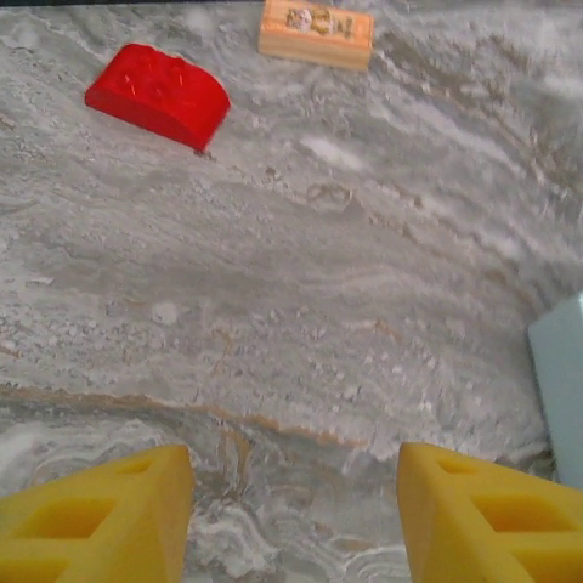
Prompt: If a robot told to pick up whichever of the small red block at pixel <159, 95> or the small tan wooden tile at pixel <316, 32> is on the right grabbed the wrong one, which did it grab?
Response: the small red block

Prompt: Once the picture is given a quarter turn to the right, is the small red block at pixel <159, 95> positioned higher or lower than the small tan wooden tile at pixel <316, 32>?
Response: higher

